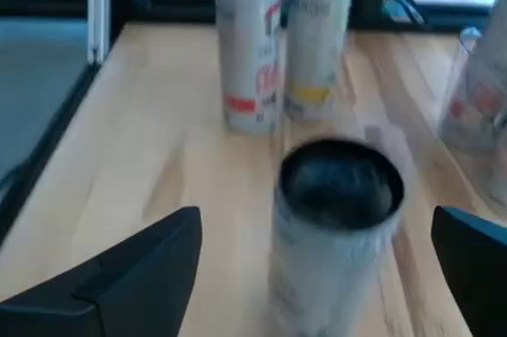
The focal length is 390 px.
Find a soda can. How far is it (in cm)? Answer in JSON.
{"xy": [321, 185], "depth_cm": 17.1}
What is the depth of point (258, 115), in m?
0.40
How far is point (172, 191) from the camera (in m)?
0.35
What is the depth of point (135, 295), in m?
0.07
